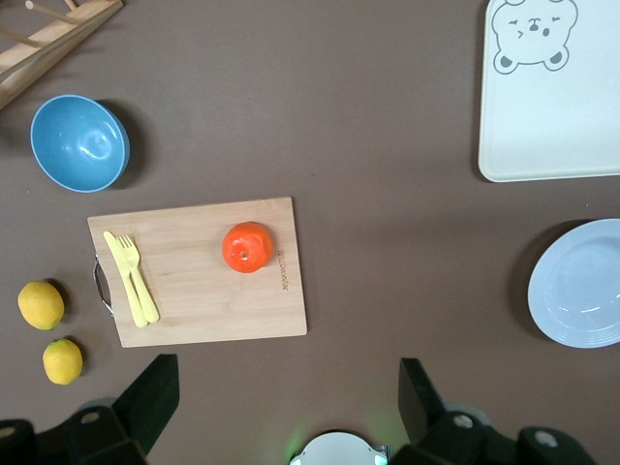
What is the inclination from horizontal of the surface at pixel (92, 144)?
4 deg
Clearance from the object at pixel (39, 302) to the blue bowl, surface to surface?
17.8 centimeters
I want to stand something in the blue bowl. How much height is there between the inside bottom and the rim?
3.8 centimeters
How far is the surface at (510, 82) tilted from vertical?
89 deg
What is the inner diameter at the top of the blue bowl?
12.3 centimeters
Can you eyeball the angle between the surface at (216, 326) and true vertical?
89 deg
